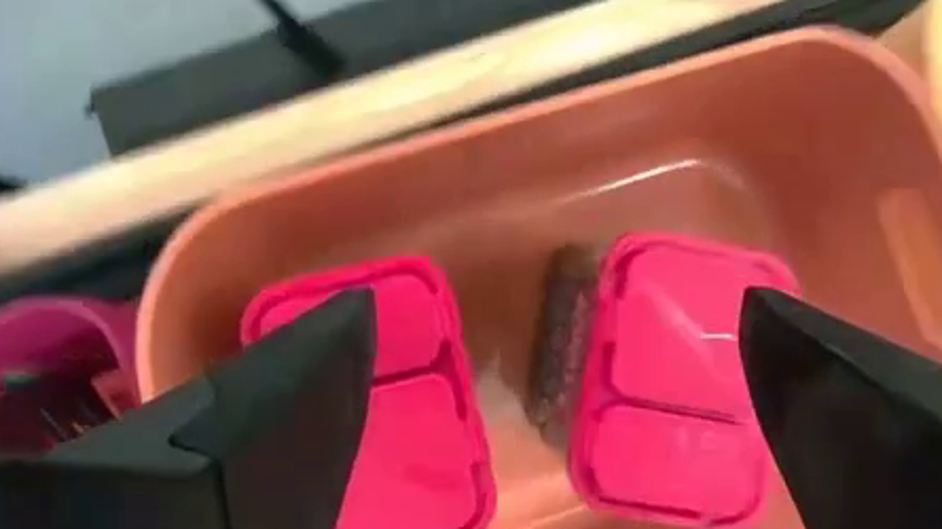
Ignoring sideways offset, the red boxes at (680, 377) are ahead of the fingertips along the approach axis by 3.5cm.
The lateral offset of the red boxes at (680, 377) from the gripper fingertips is 3.0cm right.
Measured in the wrist cam image, the red boxes at (680, 377)'s vertical distance from the end effector's aim line is 3.4cm down.
